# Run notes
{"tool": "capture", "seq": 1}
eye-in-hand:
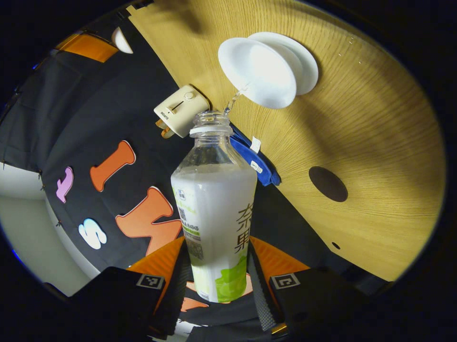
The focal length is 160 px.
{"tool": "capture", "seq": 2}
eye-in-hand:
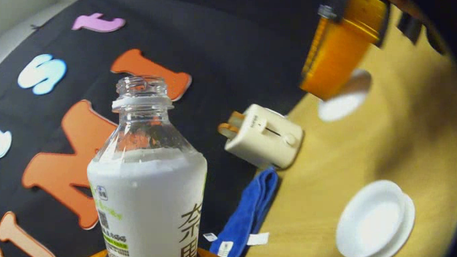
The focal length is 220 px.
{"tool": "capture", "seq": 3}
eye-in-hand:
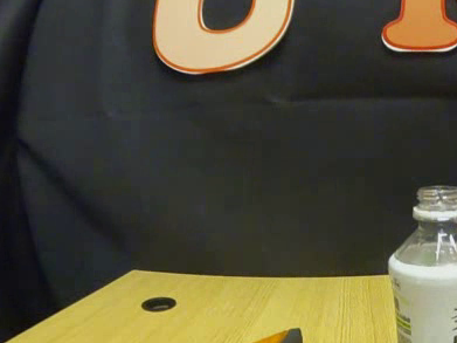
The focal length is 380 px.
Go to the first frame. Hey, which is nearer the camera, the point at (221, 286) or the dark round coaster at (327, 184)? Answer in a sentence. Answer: Between the point at (221, 286) and the dark round coaster at (327, 184), the one that comes first in depth is the point at (221, 286).
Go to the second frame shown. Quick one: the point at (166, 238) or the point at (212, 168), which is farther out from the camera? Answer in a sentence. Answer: As for the point at (212, 168) and the point at (166, 238), the farther away is the point at (212, 168).
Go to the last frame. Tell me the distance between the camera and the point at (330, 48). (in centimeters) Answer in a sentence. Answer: From where the picture was taken, the point at (330, 48) is about 52.6 cm away.
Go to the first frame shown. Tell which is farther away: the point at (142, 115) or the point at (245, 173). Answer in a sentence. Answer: As for the point at (142, 115) and the point at (245, 173), the farther away is the point at (142, 115).
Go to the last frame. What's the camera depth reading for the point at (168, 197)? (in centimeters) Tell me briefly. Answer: The depth of the point at (168, 197) is 67.1 cm.
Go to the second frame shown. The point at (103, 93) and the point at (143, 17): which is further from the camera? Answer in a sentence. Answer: Of the point at (103, 93) and the point at (143, 17), the one with the larger depth is the point at (143, 17).
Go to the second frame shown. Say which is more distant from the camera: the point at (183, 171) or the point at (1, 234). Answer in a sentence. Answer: Seen from the camera, of the point at (183, 171) and the point at (1, 234) the further one is the point at (1, 234).
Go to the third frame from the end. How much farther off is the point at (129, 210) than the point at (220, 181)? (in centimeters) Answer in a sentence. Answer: The additional distance from the camera to the point at (129, 210), beyond the point at (220, 181), is 48.3 cm.
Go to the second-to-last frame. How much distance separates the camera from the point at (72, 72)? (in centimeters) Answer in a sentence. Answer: From the look of it, the point at (72, 72) is 65.9 cm from the camera.
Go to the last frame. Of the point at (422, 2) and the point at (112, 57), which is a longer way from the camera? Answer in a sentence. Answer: Given the point at (422, 2) and the point at (112, 57), the farther one from the lens is the point at (112, 57).
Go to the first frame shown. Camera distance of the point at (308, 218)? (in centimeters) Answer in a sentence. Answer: Relative to the camera, the point at (308, 218) sits at a depth of 54.1 cm.
